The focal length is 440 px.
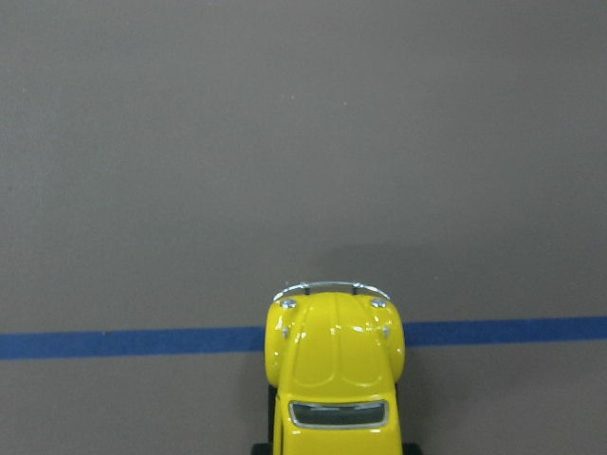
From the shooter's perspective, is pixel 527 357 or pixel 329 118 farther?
pixel 329 118

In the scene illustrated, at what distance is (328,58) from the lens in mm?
229

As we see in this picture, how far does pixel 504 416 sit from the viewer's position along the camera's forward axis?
178 millimetres

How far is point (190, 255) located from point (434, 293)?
0.352 feet

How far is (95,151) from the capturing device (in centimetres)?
20.1

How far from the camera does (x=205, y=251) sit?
19.0 cm

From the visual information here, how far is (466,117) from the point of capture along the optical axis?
0.224 m

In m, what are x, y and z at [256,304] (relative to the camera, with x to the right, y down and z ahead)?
(-0.020, 0.032, 0.184)

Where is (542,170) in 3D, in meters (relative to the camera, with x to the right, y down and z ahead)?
(0.118, -0.029, 0.218)

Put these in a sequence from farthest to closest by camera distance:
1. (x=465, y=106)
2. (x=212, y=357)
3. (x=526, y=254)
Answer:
(x=465, y=106) > (x=526, y=254) > (x=212, y=357)

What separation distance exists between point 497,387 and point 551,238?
75 mm

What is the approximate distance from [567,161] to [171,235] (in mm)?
196

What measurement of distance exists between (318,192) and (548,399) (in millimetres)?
131

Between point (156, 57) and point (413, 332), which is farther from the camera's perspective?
point (156, 57)

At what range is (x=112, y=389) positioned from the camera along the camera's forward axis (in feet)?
0.552

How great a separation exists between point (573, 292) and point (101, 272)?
8.13 inches

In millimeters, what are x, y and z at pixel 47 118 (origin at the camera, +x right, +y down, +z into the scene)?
(-119, -51, 204)

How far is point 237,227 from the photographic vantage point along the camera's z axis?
0.638ft

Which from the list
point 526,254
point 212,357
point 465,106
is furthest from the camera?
point 465,106

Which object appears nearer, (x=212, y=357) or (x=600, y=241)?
(x=212, y=357)

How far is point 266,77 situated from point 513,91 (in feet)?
0.426

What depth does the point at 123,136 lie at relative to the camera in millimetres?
204

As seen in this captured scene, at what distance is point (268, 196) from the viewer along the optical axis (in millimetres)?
201
